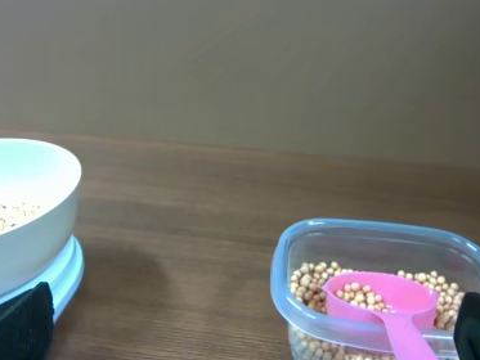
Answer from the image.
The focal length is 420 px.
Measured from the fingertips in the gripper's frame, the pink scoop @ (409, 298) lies 11 cm to the right, 15 cm down and 16 cm forward.
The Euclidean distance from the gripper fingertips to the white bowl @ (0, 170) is 36 cm.
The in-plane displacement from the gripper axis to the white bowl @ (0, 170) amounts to 23 cm to the left and 9 cm down.
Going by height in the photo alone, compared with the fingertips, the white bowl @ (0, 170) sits higher.
